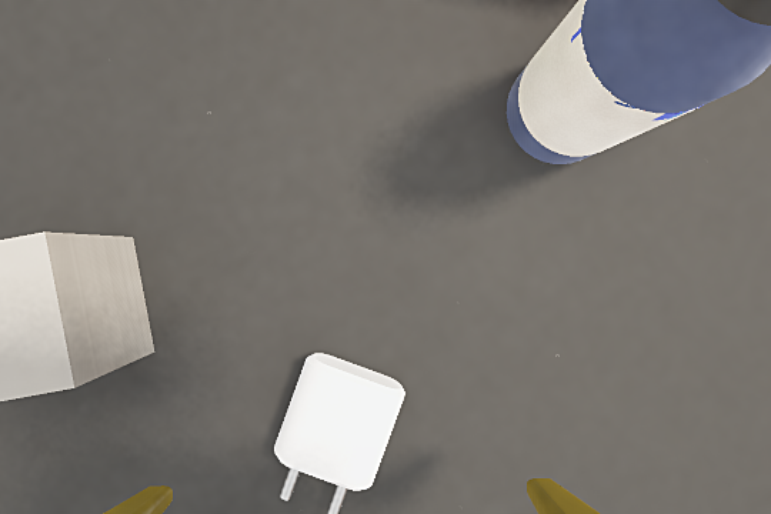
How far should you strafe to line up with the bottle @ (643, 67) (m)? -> 0.067 right
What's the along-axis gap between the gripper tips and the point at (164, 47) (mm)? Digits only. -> 45
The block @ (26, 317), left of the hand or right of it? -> left
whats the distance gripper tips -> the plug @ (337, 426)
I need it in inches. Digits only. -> 1.2
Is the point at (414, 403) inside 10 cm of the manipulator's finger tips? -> yes
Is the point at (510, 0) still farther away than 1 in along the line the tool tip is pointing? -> yes
